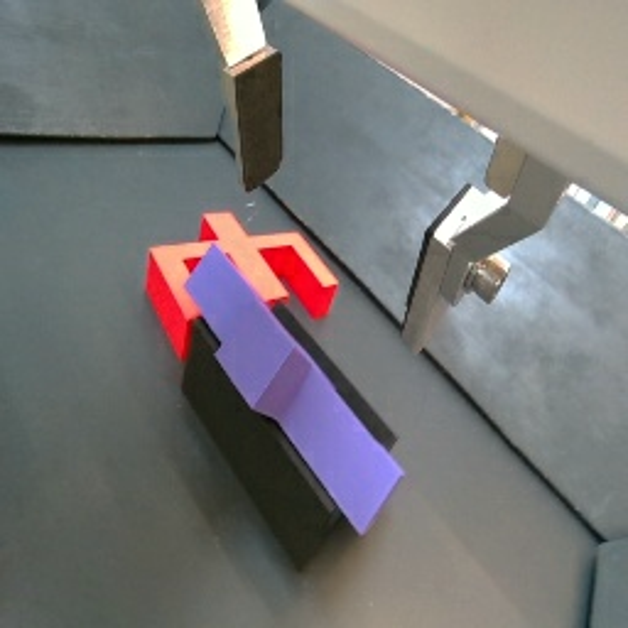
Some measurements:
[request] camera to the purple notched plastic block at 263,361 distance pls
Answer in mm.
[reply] 185 millimeters
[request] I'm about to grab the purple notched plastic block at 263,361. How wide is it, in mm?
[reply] 37 millimeters
